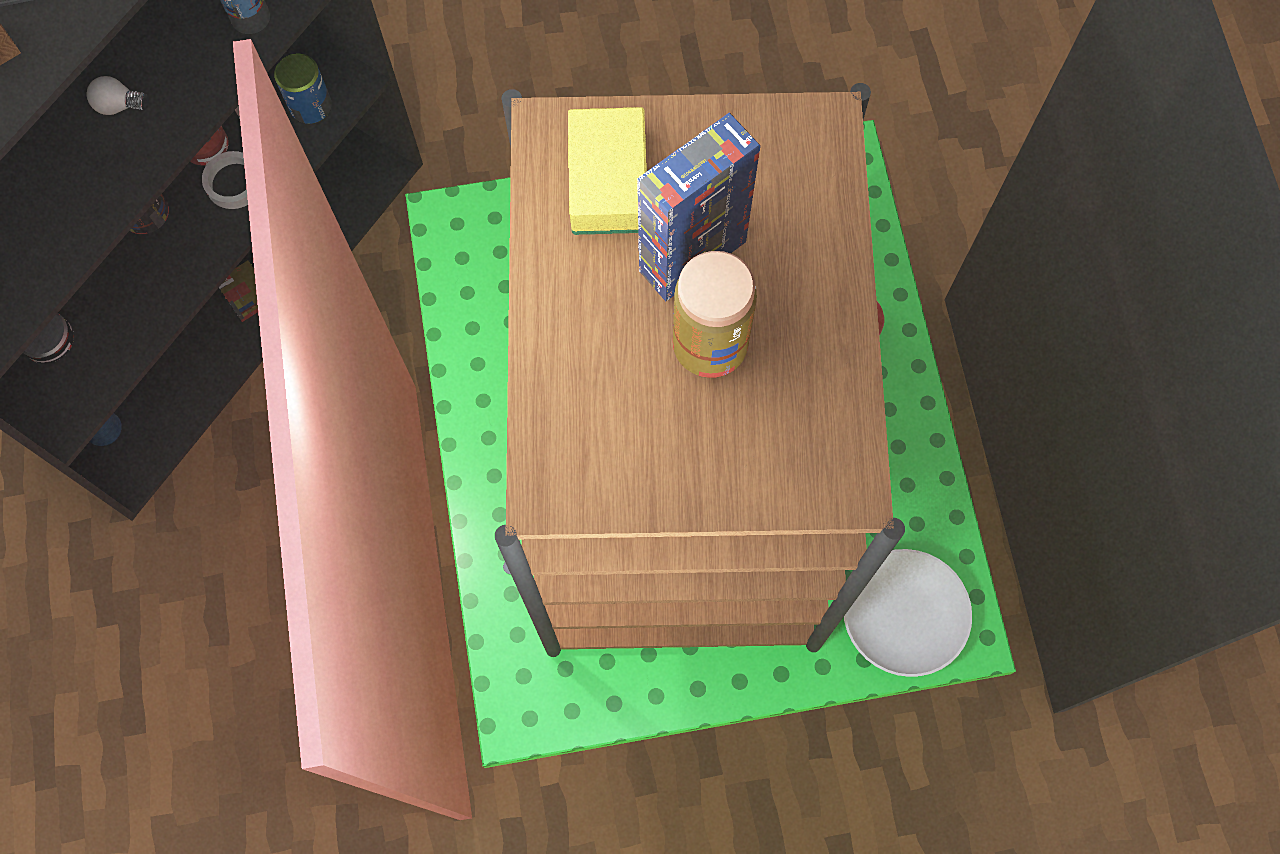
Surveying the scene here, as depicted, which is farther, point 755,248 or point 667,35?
point 667,35

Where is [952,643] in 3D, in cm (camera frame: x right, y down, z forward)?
(37.8, 26.2, 167.3)

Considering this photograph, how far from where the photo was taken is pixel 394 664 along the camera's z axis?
5.906 feet

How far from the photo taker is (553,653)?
166.5 cm

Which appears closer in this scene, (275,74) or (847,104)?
(847,104)

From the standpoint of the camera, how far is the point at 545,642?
5.207ft

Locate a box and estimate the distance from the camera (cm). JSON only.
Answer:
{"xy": [696, 202], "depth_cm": 106.0}

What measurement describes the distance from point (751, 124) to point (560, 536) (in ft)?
1.363

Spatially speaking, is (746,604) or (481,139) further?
(481,139)

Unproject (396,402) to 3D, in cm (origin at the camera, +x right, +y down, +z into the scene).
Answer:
(-40.0, -4.0, 227.7)

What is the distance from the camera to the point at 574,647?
1.681 m

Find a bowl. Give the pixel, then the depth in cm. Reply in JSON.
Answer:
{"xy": [911, 615], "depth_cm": 170.0}

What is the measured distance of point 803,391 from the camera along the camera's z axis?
1.172 m

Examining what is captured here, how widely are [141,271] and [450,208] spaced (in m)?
0.730

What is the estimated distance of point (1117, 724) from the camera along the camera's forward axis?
240.0cm

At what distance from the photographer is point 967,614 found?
1673 millimetres

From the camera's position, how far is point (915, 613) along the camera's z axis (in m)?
1.700

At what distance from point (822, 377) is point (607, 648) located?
0.634 m

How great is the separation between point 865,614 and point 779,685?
0.138 metres
